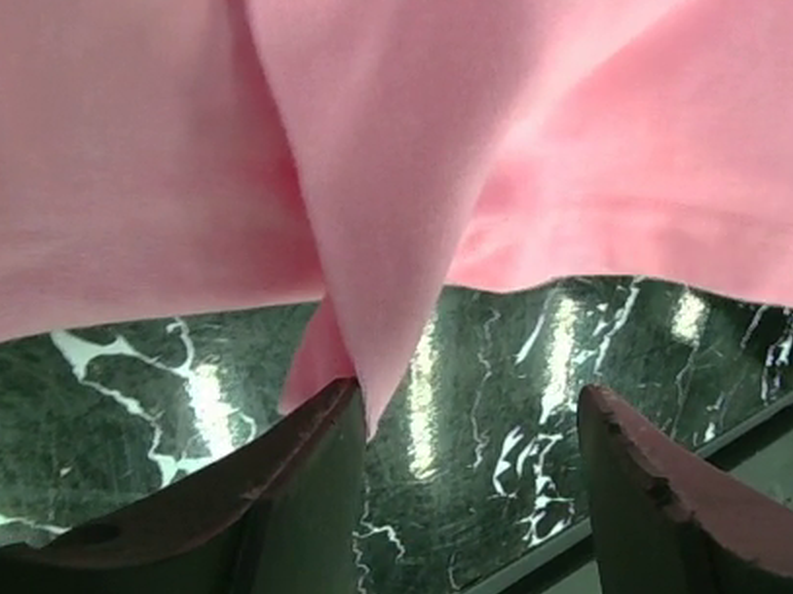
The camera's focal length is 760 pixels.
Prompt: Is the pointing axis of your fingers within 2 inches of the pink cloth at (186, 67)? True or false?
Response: false

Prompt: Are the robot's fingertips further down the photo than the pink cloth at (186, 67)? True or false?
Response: true

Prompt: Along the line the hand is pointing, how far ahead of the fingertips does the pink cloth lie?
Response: 1.2 inches

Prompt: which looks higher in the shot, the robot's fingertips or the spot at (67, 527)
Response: the robot's fingertips

